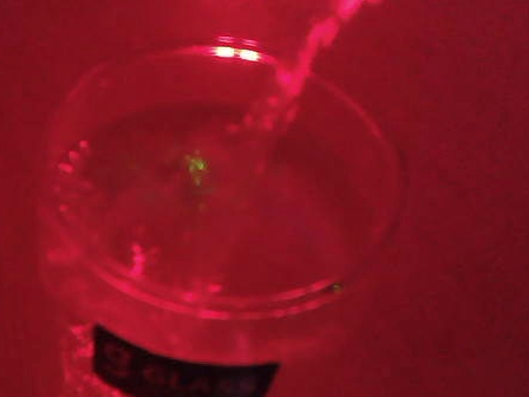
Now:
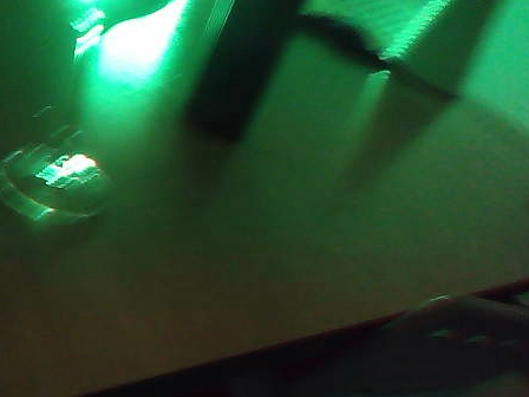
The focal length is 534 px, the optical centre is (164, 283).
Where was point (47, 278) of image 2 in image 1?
out of view
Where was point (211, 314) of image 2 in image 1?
out of view
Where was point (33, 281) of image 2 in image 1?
out of view
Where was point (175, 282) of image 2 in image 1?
out of view
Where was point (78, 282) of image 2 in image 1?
out of view
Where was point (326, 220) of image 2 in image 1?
out of view
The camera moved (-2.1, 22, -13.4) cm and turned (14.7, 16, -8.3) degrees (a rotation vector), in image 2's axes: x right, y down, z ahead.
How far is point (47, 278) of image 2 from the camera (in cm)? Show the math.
Same point in image 1: out of view, so can't triangulate
Depth by eye ≈ 30.0 cm
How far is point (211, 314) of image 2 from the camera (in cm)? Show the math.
Same point in image 1: out of view, so can't triangulate
Depth by eye ≈ 32.4 cm
